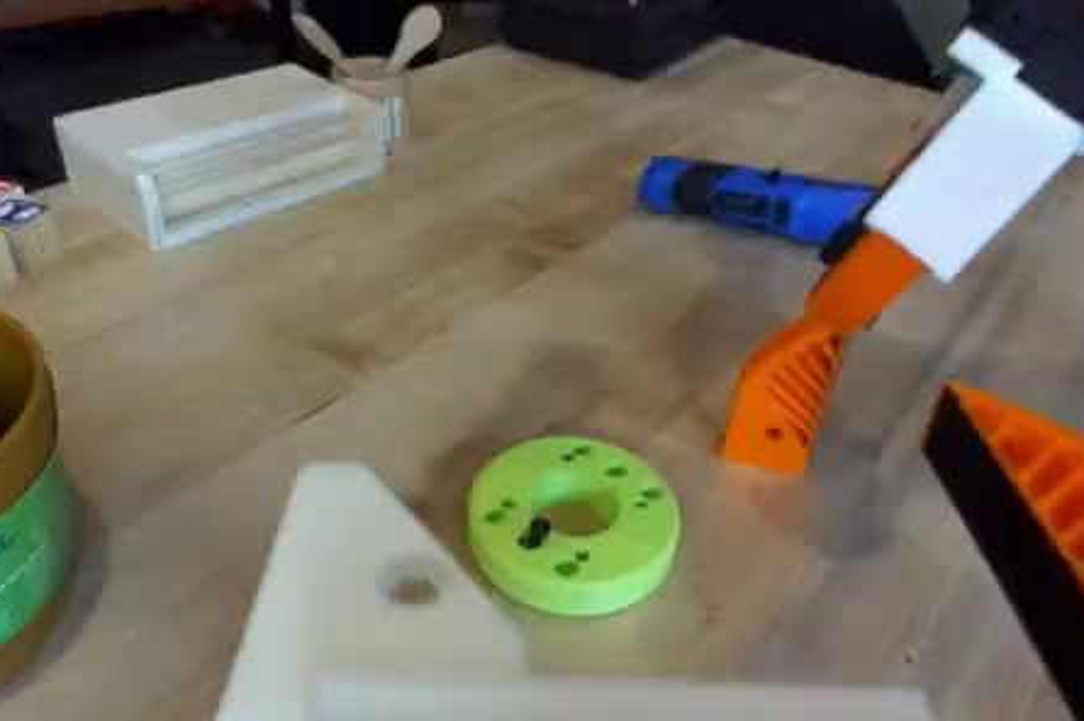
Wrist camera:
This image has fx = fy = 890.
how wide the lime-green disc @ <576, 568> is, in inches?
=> 3.5 inches
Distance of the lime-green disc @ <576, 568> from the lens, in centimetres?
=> 35.6 centimetres
